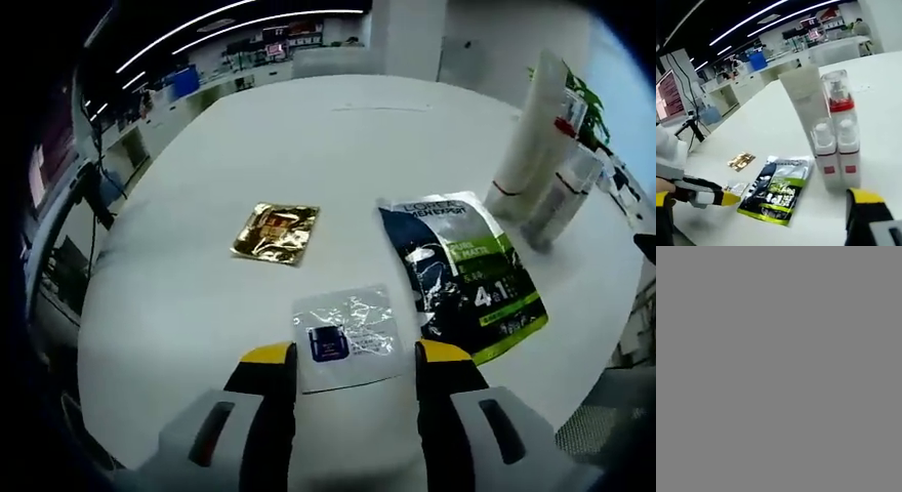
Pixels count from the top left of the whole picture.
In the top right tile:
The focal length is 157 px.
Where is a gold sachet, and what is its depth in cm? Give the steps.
Pixel: (740, 160)
Edge pixels: (732, 168), (751, 154)
Size in the image = sqrt((751 - 732)^2 + (168 - 154)^2) = 24 px
Physical size ≈ 6.7 cm
Distance = focal length * physical size / size in the image = 157 * 6.7 / 24 = 43.8 cm
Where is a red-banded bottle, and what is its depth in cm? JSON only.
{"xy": [838, 94], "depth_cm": 19.1}
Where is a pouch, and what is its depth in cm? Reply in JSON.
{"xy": [779, 187], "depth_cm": 27.4}
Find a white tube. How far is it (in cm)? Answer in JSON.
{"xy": [803, 105], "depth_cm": 22.5}
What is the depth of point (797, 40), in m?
4.715
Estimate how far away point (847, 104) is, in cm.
18.4
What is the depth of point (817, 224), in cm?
17.9
